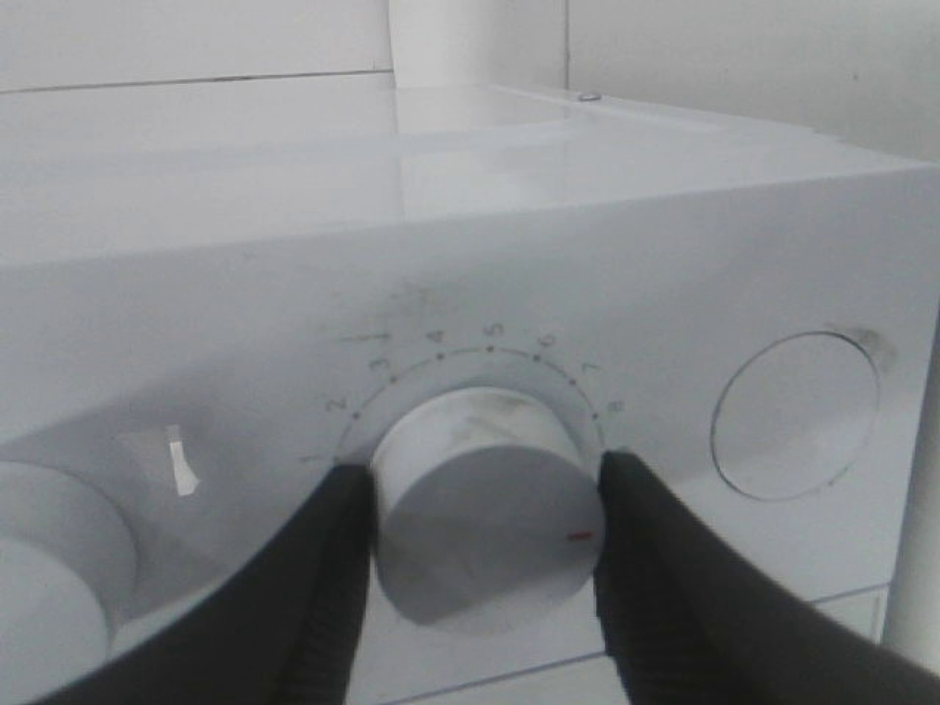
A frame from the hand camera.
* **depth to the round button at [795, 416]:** 13.5 centimetres.
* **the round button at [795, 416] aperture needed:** 3.4 centimetres.
